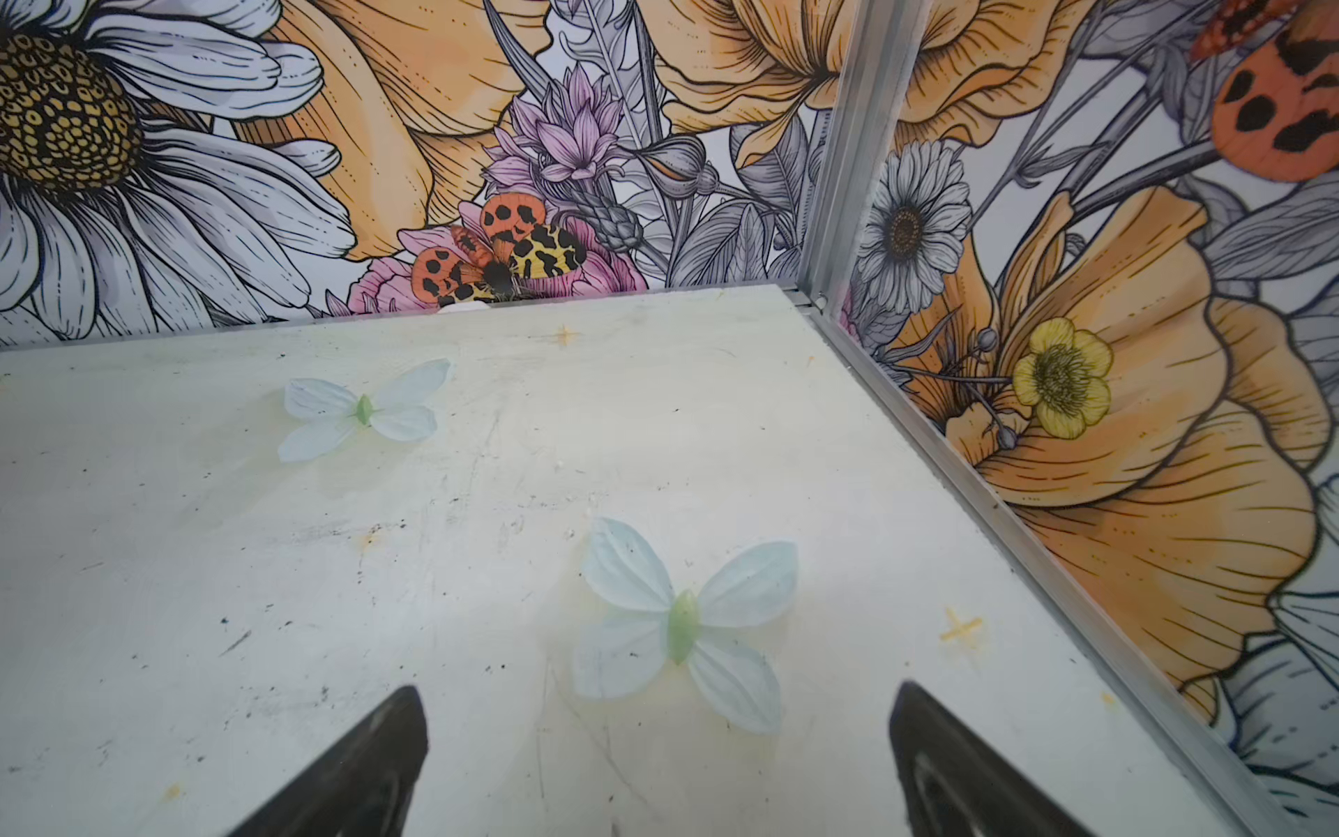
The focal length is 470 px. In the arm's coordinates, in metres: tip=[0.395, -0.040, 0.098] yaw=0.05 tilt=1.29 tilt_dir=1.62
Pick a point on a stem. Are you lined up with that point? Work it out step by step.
Stem: at (1197, 155)
Where the gripper would land if it went straight down: (648, 821)
Error right in the picture ~ 0.243 m
Error up in the picture ~ 0.198 m
Picture right, in the arm's axes = (cos(yaw), sin(yaw)) = (cos(0.05), sin(0.05)) = (0.999, 0.050)
Picture up, in the arm's axes = (-sin(yaw), cos(yaw)) = (-0.050, 0.999)
Move = error right * picture right + error up * picture up = 0.243 * (0.999, 0.050) + 0.198 * (-0.050, 0.999) = (0.233, 0.210) m
Goal = tip + move = (0.395, -0.040) + (0.233, 0.210) = (0.628, 0.170) m
Distance to move = sqrt(0.233**2 + 0.210**2) = 0.314 m
Lined up (within 0.02 m)? 0.314 >= 0.02, so no
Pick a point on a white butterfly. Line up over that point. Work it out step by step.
White butterfly: at (671, 626)
Where the gripper would land if it went straight down: (648, 821)
Error right in the picture ~ 0.010 m
Error up in the picture ~ 0.065 m
Picture right, in the arm's axes = (cos(yaw), sin(yaw)) = (cos(0.05), sin(0.05)) = (0.999, 0.050)
Picture up, in the arm's axes = (-sin(yaw), cos(yaw)) = (-0.050, 0.999)
Move = error right * picture right + error up * picture up = 0.010 * (0.999, 0.050) + 0.065 * (-0.050, 0.999) = (0.007, 0.065) m
Goal = tip + move = (0.395, -0.040) + (0.007, 0.065) = (0.402, 0.025) m
Distance to move = sqrt(0.007**2 + 0.065**2) = 0.065 m
Lined up already (within 0.02 m)? 0.065 >= 0.02, so no
